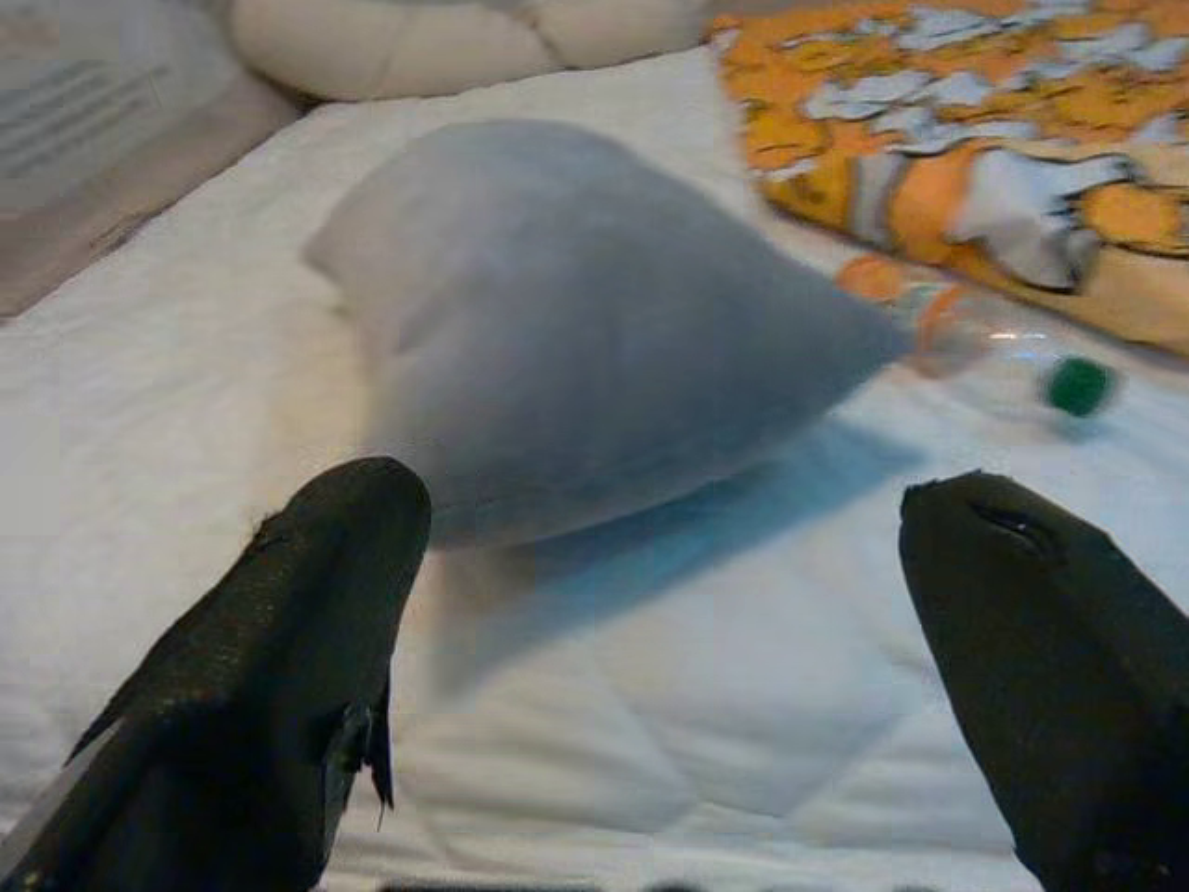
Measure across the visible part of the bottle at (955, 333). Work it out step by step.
Real span ~ 17.3 cm
Endpoints: (843, 269), (1097, 414)
Span in pixels = sqrt((1097 - 843)**2 + (414 - 269)**2) = 292 px
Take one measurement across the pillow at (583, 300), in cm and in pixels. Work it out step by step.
Real span ~ 18.7 cm
Endpoints: (371, 450), (716, 208)
Span in pixels = sqrt((716 - 371)**2 + (450 - 208)**2) = 421 px
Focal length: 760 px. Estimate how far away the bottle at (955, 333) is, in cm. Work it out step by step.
Depth = focal length * real span / span in pixels = 760 * 17.3 / 292 = 45.0 cm
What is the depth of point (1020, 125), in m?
0.685
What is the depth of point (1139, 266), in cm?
41.8
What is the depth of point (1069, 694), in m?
0.069
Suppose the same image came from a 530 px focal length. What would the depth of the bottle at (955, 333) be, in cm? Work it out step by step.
Depth = focal length * real span / span in pixels = 530 * 17.3 / 292 = 31.4 cm
